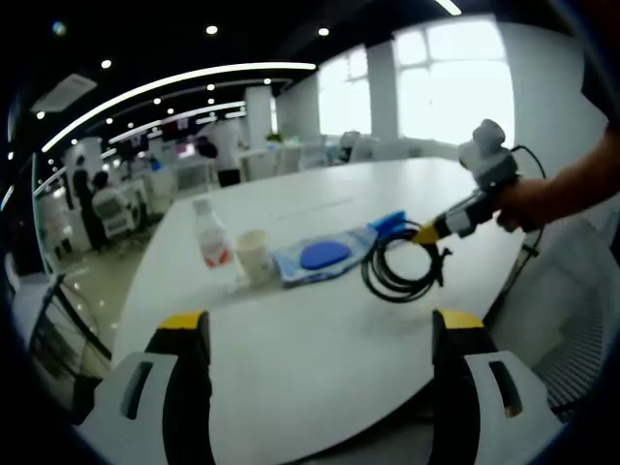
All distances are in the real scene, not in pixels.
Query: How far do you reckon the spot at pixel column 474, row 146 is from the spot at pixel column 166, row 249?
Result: About 72.1 cm apart.
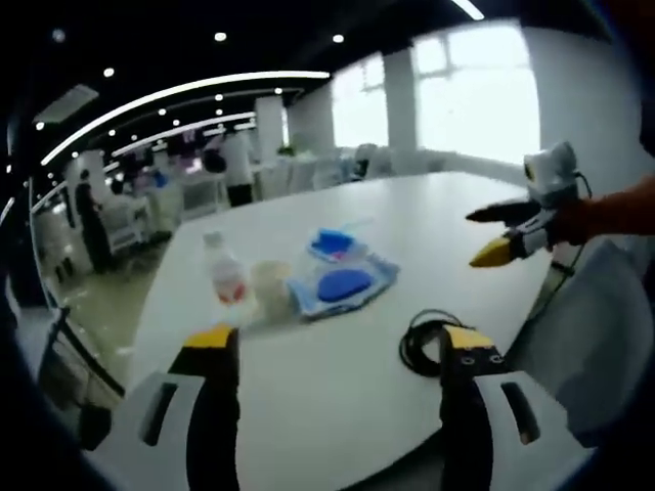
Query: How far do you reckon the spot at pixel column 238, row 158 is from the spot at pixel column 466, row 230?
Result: About 265.8 cm apart.
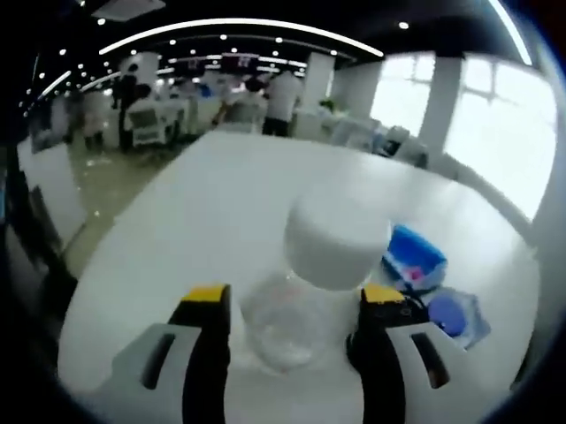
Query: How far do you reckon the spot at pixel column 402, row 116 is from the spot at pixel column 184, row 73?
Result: About 408.3 cm apart.
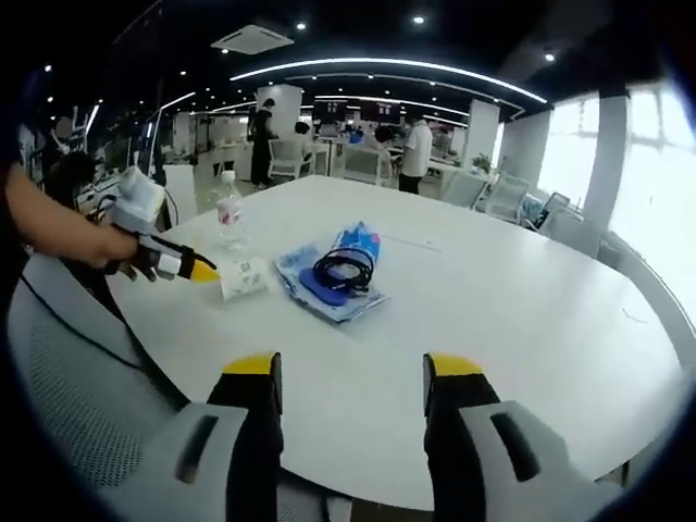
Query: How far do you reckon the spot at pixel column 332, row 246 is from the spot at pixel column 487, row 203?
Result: About 216.2 cm apart.
